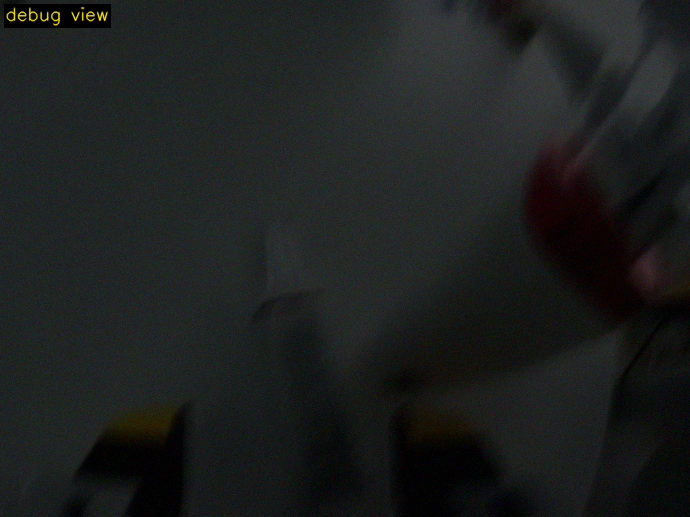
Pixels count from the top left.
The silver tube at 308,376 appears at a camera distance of 5 inches.
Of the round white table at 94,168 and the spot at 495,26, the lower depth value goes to the round white table at 94,168.
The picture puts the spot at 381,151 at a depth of 10 inches.
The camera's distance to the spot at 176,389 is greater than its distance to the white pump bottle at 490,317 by 2 inches.
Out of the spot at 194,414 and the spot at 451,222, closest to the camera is the spot at 194,414.
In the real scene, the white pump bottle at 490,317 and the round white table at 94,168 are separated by 9 inches, point to point.
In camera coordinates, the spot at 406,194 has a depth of 9 inches.
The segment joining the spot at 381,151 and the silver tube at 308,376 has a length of 7 inches.
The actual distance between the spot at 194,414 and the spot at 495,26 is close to 43 inches.
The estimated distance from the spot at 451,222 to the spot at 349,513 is 7 inches.
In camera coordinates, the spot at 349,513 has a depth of 5 inches.
